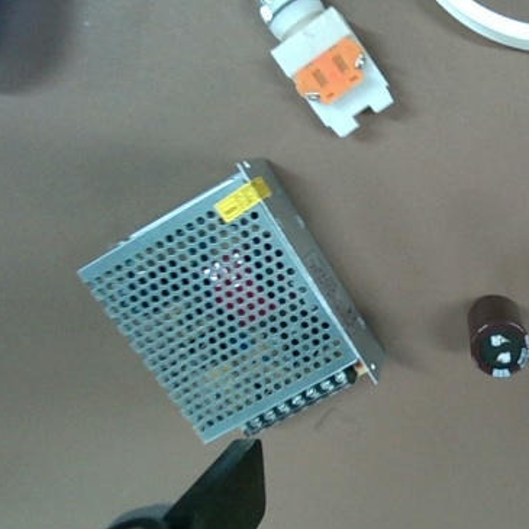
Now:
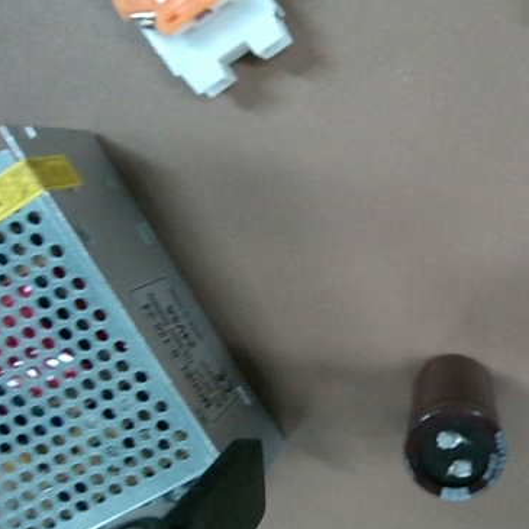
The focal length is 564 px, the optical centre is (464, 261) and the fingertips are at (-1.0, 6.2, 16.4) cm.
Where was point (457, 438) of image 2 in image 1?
[502, 339]
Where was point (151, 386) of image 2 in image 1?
[319, 313]
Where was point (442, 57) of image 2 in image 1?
[485, 106]
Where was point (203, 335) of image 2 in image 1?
[337, 285]
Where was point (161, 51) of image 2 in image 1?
[317, 111]
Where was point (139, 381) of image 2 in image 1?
[313, 310]
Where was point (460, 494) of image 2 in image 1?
[504, 373]
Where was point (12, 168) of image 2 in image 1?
[243, 187]
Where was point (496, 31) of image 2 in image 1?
[519, 88]
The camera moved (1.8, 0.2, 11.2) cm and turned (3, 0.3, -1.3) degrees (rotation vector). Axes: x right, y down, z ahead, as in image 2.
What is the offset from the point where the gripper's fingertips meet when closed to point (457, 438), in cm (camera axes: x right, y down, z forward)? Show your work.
In image 1: (502, 339)
Lens distortion: small
With the camera's turn undone = (502, 339) rotated by (-3, -0.3, 1.3) degrees = (497, 370)
Parallax in y = 370 - 438 = -68 px
Pixels from centre = 370 - 261 = 109 px
Depth = (focal length × move down - pixels from centre × move ahead) / parallax = (564 × 0.2 - 109 × 11.2) / (-68) = (112.8 - 1220.8) / (-68) = -1108 / (-68) = 16.3 cm
Right of the camera = (x - centre x) × depth / focal length = (457 - 464) × 16.3 / 564 = -0.2 cm
Down from the camera = (y - centre y) × depth / focal length = (438 - 261) × 16.3 / 564 = 5.1 cm
From the fingertips = (right, down, depth) - fingertips = (-0.2, 5.1, 16.3) - (-1.0, 6.2, 16.4) = (0.8, -1.1, -0.1) cm
Between the fingers? maybe
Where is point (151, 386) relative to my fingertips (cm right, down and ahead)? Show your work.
In image 1: (319, 313)
Lens distortion: small
With the camera's turn undone = (319, 313) rotated by (-3, -0.3, 1.3) degrees = (313, 340)
Parallax in x = 313 - 151 = 162 px
Pixels from centre = 313 - 464 = -151 px
Depth = (focal length × move right - pixels from centre × move ahead) / parallax = (564 × 1.8 - (-151) × 11.2) / 162 = (1015.2 - (-1691.2)) / 162 = 2706.4 / 162 = 16.7 cm
Right of the camera = (x - centre x) × depth / focal length = (151 - 464) × 16.7 / 564 = -9.3 cm
Down from the camera = (y - centre y) × depth / focal length = (386 - 261) × 16.7 / 564 = 3.7 cm
From the fingertips = (right, down, depth) - fingertips = (-9.3, 3.7, 16.7) - (-1.0, 6.2, 16.4) = (-8.3, -2.5, 0.3) cm
Between the fingers? no
